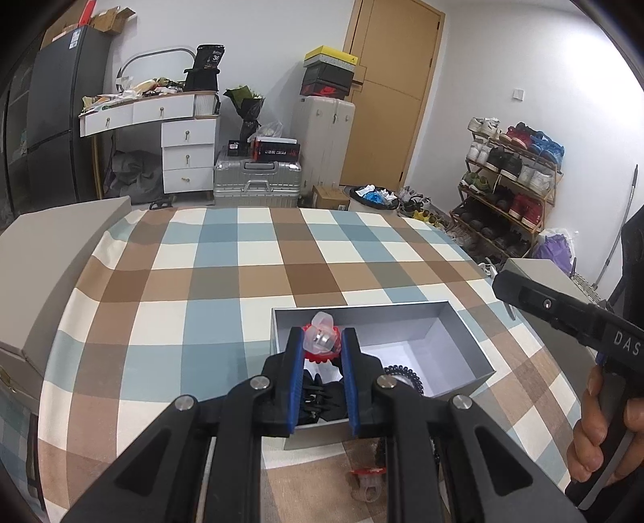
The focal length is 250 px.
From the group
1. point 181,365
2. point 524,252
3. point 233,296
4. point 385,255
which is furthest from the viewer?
point 524,252

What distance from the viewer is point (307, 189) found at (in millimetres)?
1531

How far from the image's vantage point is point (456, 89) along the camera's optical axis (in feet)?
4.874

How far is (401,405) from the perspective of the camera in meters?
0.066

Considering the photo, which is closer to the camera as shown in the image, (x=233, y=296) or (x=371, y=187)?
(x=233, y=296)

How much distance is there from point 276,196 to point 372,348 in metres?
1.206

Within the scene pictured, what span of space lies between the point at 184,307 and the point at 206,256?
101 millimetres

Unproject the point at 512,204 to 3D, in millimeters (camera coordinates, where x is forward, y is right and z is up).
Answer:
(1107, 1121, 419)

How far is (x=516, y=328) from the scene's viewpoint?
1.060ft

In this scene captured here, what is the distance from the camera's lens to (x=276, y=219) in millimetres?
451

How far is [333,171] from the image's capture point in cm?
151.1

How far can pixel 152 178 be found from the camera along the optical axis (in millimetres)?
1303

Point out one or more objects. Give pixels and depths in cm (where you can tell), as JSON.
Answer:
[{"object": "checked tablecloth", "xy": [242, 282], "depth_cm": 30.0}, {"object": "grey lid", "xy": [52, 250]}, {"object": "open grey box", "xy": [447, 346], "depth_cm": 23.4}, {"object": "small red-topped ring", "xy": [367, 479]}]

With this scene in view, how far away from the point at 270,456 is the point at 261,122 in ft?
6.463

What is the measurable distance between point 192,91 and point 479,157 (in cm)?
177.8

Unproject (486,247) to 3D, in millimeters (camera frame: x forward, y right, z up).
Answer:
(1373, 1080, 180)

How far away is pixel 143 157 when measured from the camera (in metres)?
1.271

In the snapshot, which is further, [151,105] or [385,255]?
[151,105]
